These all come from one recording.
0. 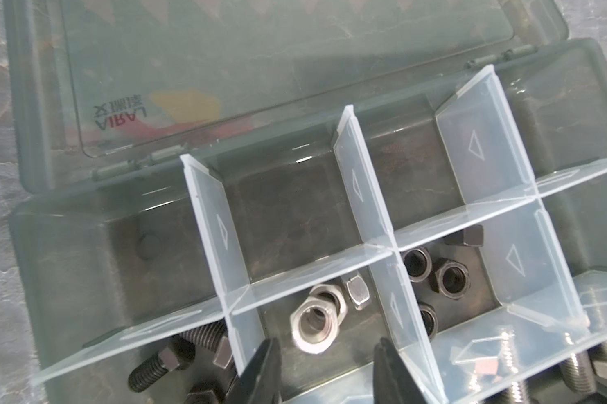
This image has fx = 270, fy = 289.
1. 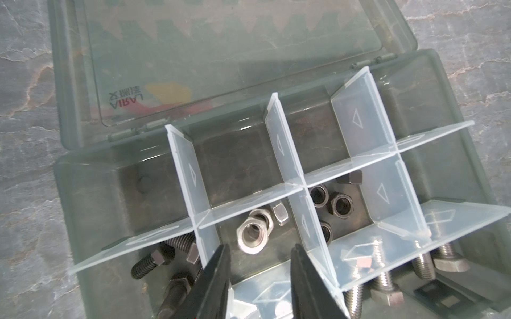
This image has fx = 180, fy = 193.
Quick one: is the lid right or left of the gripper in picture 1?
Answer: Left
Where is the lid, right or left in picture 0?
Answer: Left
